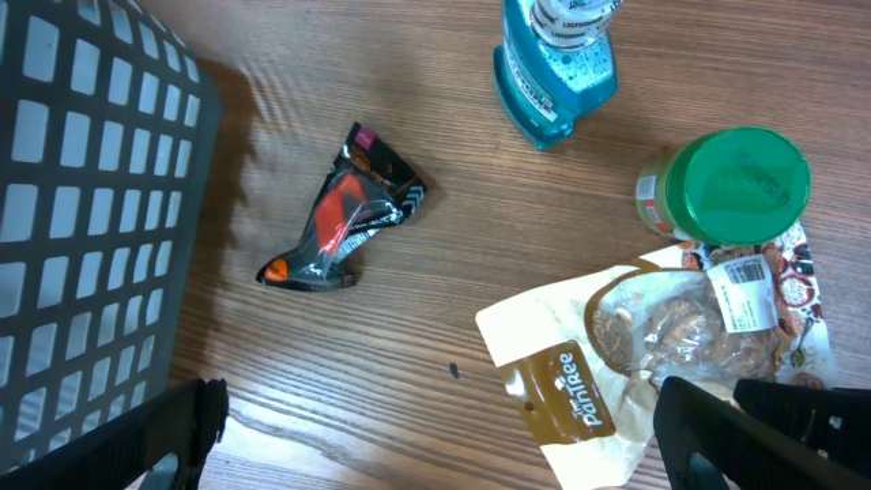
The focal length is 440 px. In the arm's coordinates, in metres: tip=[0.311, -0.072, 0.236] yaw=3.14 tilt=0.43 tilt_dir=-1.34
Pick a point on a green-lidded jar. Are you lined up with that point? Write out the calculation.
Green-lidded jar: pixel (724, 189)
Going straight down, the gripper lands at: (468, 276)
Offset right in the picture ≈ 0.142 m
Offset up in the picture ≈ 0.059 m
Picture right, in the arm's axes = (cos(yaw), sin(yaw)) = (cos(3.14), sin(3.14)) = (-1.000, 0.002)
Picture up, in the arm's axes = (-sin(yaw), cos(yaw)) = (-0.002, -1.000)
Move = offset right × picture right + offset up × picture up = 0.142 × (-1.000, 0.002) + 0.059 × (-0.002, -1.000) = (-0.142, -0.059) m
Goal = tip + move = (0.311, -0.072) + (-0.142, -0.059) = (0.169, -0.131) m
Length of the move = √((-0.142)² + (-0.059)²) = 0.154 m
Lined up (within 0.02 m)? 0.154 ≥ 0.02, so no
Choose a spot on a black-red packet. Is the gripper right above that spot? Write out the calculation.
Black-red packet: pixel (373, 191)
Going straight down, the gripper lands at: (468, 276)
Offset right in the picture ≈ -0.070 m
Offset up in the picture ≈ 0.064 m
Picture right, in the arm's axes = (cos(yaw), sin(yaw)) = (cos(3.14), sin(3.14)) = (-1.000, 0.002)
Picture up, in the arm's axes = (-sin(yaw), cos(yaw)) = (-0.002, -1.000)
Move = offset right × picture right + offset up × picture up = -0.070 × (-1.000, 0.002) + 0.064 × (-0.002, -1.000) = (0.070, -0.064) m
Goal = tip + move = (0.311, -0.072) + (0.070, -0.064) = (0.381, -0.136) m
Length of the move = √(0.070² + (-0.064)²) = 0.095 m
Lined up (within 0.02 m)? 0.095 ≥ 0.02, so no
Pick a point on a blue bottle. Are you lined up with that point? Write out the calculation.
Blue bottle: pixel (554, 67)
Going straight down, the gripper lands at: (468, 276)
Offset right in the picture ≈ 0.042 m
Offset up in the picture ≈ 0.109 m
Picture right, in the arm's axes = (cos(yaw), sin(yaw)) = (cos(3.14), sin(3.14)) = (-1.000, 0.002)
Picture up, in the arm's axes = (-sin(yaw), cos(yaw)) = (-0.002, -1.000)
Move = offset right × picture right + offset up × picture up = 0.042 × (-1.000, 0.002) + 0.109 × (-0.002, -1.000) = (-0.042, -0.109) m
Goal = tip + move = (0.311, -0.072) + (-0.042, -0.109) = (0.269, -0.181) m
Length of the move = √((-0.042)² + (-0.109)²) = 0.117 m
Lined up (within 0.02 m)? 0.117 ≥ 0.02, so no
